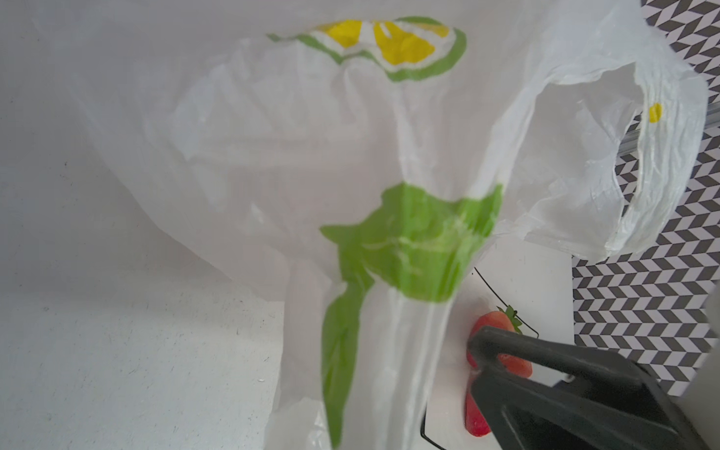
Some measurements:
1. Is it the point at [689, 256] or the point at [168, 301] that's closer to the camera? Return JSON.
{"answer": "point at [168, 301]"}
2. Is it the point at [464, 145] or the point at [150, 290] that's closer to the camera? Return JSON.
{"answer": "point at [464, 145]"}
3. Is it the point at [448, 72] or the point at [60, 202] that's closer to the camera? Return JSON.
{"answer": "point at [448, 72]"}
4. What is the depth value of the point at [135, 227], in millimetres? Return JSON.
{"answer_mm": 220}
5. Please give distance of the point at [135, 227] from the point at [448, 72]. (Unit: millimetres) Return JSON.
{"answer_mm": 231}
